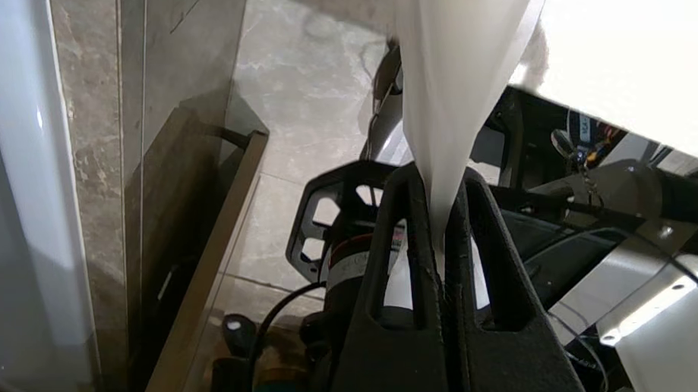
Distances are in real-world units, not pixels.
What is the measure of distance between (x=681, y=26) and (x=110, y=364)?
109.2 cm

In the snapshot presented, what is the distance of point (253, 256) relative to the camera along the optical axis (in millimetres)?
1759

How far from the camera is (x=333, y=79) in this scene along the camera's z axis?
123.7 centimetres

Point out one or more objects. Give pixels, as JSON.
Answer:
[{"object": "whitish plastic packet", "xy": [465, 38]}]

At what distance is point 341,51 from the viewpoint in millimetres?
1186

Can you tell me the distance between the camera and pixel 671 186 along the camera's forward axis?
1.559 feet

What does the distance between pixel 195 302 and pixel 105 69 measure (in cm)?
52.9

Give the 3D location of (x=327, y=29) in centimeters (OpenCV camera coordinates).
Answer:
(-4.5, -38.7, 114.9)

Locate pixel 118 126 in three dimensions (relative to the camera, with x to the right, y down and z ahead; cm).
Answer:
(-25.9, -8.0, 58.6)

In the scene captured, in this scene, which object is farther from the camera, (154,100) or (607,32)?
(154,100)

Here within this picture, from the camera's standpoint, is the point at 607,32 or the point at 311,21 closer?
the point at 607,32

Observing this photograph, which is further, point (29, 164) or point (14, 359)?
point (14, 359)

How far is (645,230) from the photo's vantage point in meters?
0.394

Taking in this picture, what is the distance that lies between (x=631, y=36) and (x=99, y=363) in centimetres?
108.9

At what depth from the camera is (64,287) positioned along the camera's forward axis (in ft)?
2.653

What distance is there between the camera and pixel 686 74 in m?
0.185

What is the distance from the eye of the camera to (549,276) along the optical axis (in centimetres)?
39.5

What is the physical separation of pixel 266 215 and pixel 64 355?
2.350ft
